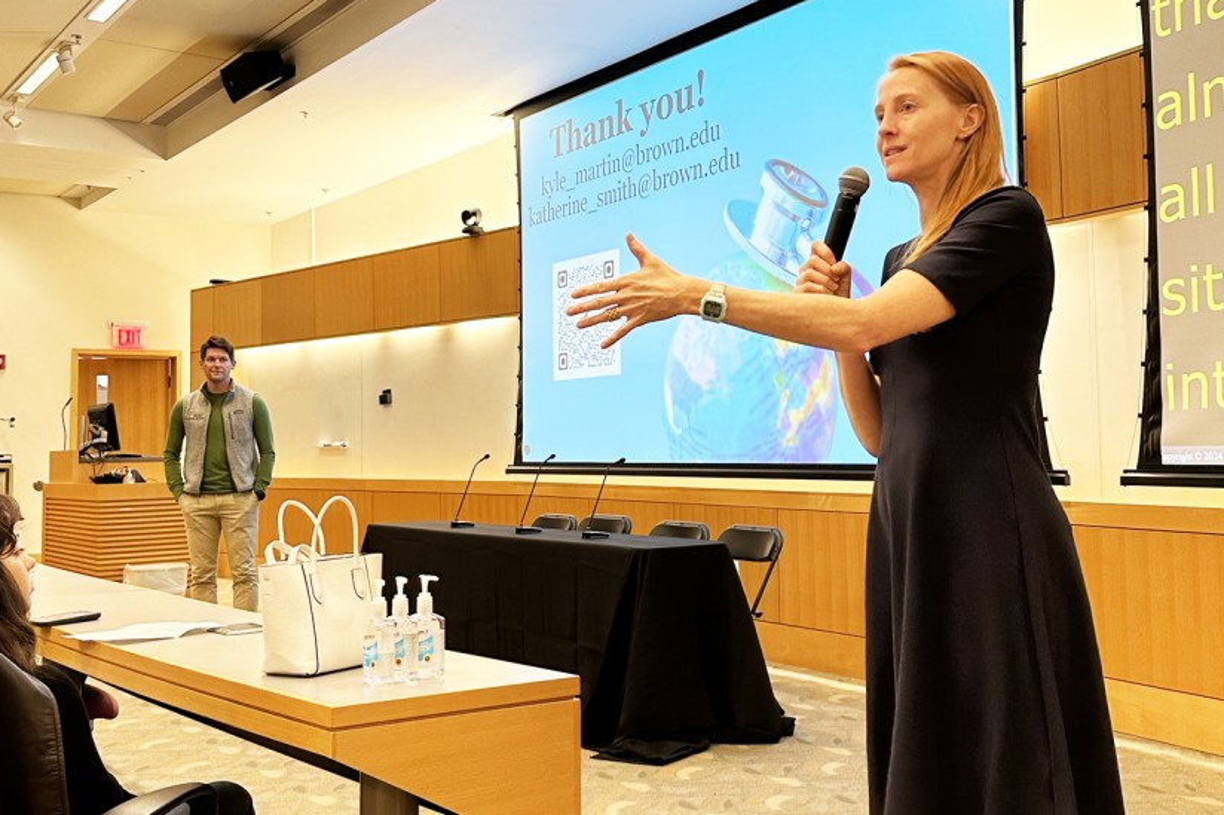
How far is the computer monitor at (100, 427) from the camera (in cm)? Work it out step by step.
Endpoints: (100, 403), (100, 452)
Actual size ~ 35.4 cm
Size in pixels = 452 - 403 = 49 px
Focal length ~ 1160 px
Distance from the camera = focal length * actual size / size in pixels = 1160 * 35.4 / 49 = 838.0 cm
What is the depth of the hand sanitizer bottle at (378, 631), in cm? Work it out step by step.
Endpoints: (376, 578), (376, 685)
Actual size ~ 16.7 cm
Size in pixels = 685 - 578 = 107 px
Distance from the camera = focal length * actual size / size in pixels = 1160 * 16.7 / 107 = 181.0 cm
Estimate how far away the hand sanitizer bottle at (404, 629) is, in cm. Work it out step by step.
Endpoints: (402, 576), (402, 682)
Actual size ~ 16.9 cm
Size in pixels = 682 - 576 = 106 px
Distance from the camera = focal length * actual size / size in pixels = 1160 * 16.9 / 106 = 184.9 cm
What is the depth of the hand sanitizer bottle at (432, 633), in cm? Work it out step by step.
Endpoints: (428, 574), (430, 679)
Actual size ~ 16.8 cm
Size in pixels = sqrt((430 - 428)**2 + (679 - 574)**2) = 105 px
Distance from the camera = focal length * actual size / size in pixels = 1160 * 16.8 / 105 = 185.6 cm
